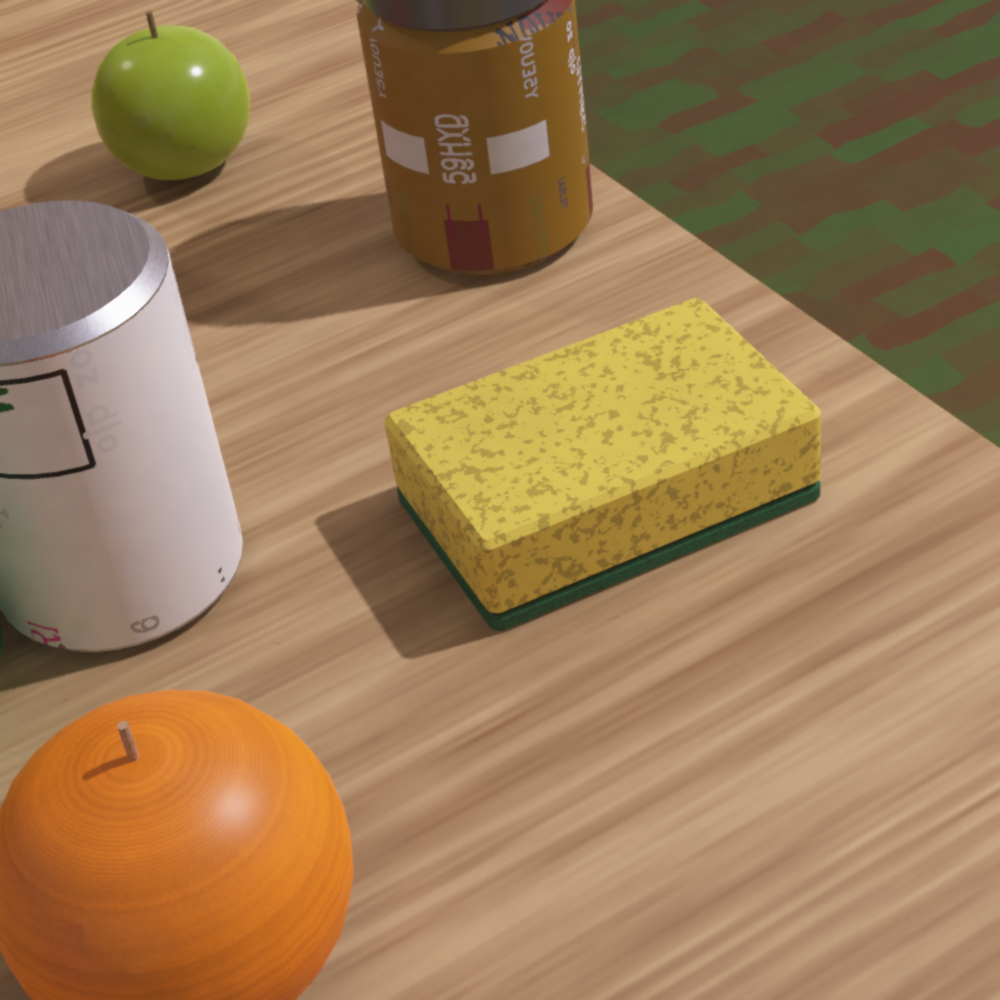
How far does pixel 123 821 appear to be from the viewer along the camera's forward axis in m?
0.402

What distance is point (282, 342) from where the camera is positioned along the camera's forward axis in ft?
2.162

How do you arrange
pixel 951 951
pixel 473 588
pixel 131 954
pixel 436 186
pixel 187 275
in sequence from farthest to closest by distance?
pixel 187 275
pixel 436 186
pixel 473 588
pixel 951 951
pixel 131 954

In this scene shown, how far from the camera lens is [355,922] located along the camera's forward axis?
1.535 feet

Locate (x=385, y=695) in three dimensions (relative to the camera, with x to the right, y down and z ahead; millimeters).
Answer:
(-31, 54, 525)

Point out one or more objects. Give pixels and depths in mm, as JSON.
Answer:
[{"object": "sponge", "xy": [603, 460], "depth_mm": 539}]

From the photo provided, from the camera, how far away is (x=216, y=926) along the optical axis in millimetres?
400

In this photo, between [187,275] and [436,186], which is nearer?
[436,186]

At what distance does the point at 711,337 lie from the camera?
1.894ft

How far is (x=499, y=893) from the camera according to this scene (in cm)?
47.0

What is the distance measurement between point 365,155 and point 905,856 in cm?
39.1

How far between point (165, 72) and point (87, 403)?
10.15 inches

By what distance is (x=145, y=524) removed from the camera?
523mm

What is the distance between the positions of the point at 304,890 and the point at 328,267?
32.6cm

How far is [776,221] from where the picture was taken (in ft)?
7.624

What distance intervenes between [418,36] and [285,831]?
303 mm

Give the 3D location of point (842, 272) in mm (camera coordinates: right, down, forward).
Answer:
(398, -264, 2227)
